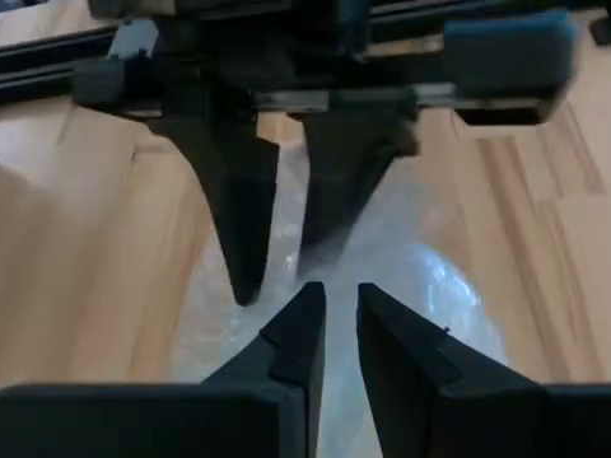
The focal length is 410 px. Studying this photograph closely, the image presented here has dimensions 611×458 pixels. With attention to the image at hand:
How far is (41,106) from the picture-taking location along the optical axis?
427 mm

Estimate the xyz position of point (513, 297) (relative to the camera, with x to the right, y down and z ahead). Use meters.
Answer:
(0.122, 0.040, 0.241)

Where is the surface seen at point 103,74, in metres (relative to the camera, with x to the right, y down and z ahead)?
(-0.078, -0.060, 0.160)

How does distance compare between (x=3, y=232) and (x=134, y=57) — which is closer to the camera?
(x=134, y=57)

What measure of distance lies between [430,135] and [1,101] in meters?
0.44

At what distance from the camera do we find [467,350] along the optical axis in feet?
0.23

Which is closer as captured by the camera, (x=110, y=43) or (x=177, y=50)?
(x=177, y=50)

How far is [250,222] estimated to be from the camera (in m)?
0.17

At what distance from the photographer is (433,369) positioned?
62 millimetres

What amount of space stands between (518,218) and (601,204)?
5.1 cm

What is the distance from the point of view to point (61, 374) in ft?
0.90

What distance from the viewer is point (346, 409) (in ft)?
0.74

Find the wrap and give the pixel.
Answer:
[337,275]

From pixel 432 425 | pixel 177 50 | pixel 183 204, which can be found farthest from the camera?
pixel 183 204

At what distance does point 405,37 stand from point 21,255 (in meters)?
0.37

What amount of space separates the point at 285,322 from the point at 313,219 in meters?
0.07

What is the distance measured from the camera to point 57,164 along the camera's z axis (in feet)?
1.24

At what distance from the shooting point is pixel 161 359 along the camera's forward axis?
10.46 inches
